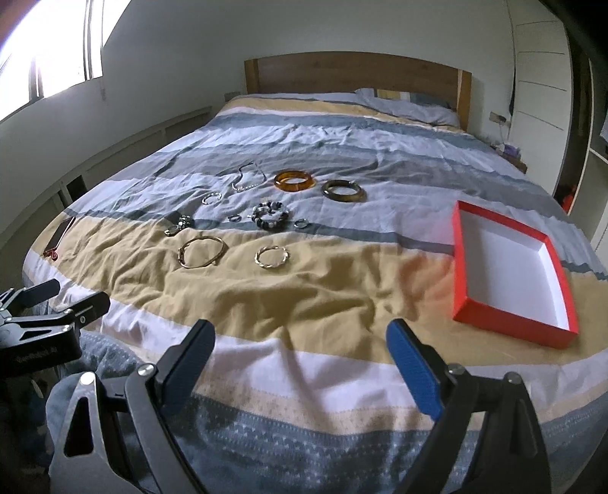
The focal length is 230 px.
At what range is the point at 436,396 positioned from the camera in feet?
0.198

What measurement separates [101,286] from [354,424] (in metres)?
0.378

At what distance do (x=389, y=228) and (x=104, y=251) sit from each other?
19.50 inches

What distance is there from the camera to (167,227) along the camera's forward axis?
0.357 meters

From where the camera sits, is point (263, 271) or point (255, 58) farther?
point (255, 58)

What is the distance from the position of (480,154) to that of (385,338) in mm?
978

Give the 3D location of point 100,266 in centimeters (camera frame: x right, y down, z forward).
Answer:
(-35.0, 1.8, 29.4)

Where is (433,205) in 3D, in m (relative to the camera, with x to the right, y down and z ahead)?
(0.241, -0.093, 0.371)

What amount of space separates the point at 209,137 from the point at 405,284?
0.996m

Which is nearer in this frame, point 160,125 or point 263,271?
point 263,271

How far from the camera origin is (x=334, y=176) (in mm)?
459

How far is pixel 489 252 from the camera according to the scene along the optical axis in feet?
0.892

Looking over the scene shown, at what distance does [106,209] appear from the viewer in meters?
0.437

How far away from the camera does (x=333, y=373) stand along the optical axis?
0.579 feet

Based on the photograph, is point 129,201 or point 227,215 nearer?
point 227,215

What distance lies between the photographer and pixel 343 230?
0.323 metres

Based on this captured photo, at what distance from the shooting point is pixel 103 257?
31.0cm

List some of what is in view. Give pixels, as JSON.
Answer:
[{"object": "thin gold bangle", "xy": [201, 252]}, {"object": "beaded bracelet", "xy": [270, 216]}, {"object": "amber bangle", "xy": [295, 181]}, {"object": "pearl necklace", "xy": [246, 179]}, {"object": "twisted gold ring bracelet", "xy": [271, 257]}, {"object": "dark olive bangle", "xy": [344, 191]}]
